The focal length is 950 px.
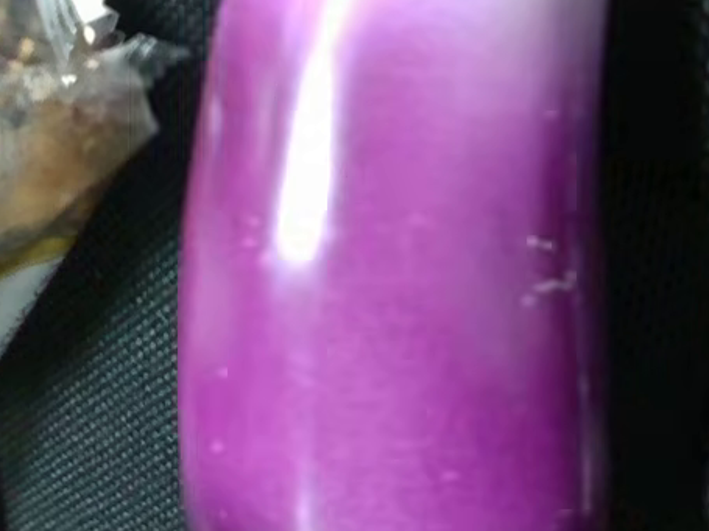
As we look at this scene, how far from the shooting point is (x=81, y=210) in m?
0.141

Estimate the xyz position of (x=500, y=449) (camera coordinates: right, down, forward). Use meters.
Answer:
(0.014, 0.018, 0.092)

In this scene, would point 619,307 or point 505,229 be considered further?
point 619,307

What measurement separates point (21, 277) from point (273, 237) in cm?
7.5

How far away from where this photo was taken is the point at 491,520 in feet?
0.306

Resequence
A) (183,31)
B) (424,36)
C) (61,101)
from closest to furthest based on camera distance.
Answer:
(424,36), (61,101), (183,31)

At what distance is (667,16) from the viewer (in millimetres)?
110

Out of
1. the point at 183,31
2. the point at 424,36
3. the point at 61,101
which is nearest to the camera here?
the point at 424,36

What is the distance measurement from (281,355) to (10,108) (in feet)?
0.159

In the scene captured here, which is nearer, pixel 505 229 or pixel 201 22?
pixel 505 229

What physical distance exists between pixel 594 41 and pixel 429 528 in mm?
50

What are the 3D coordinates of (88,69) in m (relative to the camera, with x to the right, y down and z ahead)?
(-0.033, -0.024, 0.116)

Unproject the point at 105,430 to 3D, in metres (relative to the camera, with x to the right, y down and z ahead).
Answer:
(-0.044, 0.029, 0.169)

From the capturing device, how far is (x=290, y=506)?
9.6 centimetres

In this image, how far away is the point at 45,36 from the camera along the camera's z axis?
119 millimetres

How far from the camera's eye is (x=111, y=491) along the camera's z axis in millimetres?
174

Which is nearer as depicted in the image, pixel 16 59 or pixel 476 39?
pixel 476 39

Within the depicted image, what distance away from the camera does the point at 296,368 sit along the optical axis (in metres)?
0.093

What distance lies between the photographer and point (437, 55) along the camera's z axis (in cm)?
8.7

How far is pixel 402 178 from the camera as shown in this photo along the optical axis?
8.8 cm

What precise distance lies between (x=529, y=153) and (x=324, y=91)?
0.066 ft
